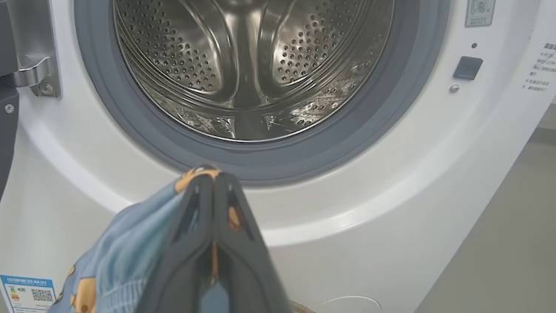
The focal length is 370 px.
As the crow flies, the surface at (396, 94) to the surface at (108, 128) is 29 cm.
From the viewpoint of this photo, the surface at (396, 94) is 37 cm away.
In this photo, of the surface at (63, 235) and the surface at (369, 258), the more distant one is the surface at (369, 258).
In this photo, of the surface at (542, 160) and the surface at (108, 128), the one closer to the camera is the surface at (108, 128).
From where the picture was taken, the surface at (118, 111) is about 33 cm away.
